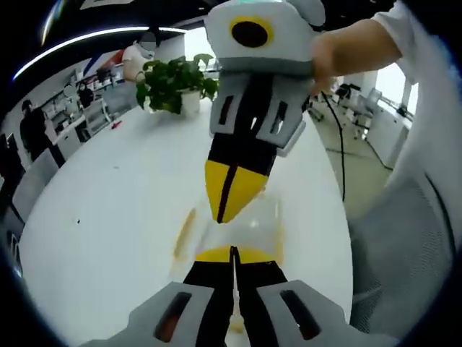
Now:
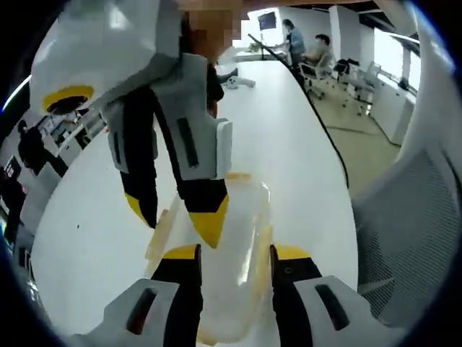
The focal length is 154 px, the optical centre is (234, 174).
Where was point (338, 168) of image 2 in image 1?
[337, 189]
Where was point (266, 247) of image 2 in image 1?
[277, 253]
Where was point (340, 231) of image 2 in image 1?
[338, 242]
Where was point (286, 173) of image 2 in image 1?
[293, 191]
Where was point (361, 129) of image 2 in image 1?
[356, 152]
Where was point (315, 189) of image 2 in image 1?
[318, 206]
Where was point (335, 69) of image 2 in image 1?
[336, 92]
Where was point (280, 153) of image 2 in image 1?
[288, 173]
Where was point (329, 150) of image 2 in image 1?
[330, 173]
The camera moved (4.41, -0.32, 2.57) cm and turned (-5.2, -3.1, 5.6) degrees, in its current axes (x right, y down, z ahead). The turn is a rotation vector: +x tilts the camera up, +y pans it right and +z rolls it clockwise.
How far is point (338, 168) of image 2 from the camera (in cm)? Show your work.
In image 1: (337, 189)
Lens distortion: too large to triangulate
Estimated depth ≈ 25.4 cm
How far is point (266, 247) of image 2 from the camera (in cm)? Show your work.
In image 1: (277, 253)
Lens distortion: too large to triangulate
Estimated depth ≈ 18.6 cm
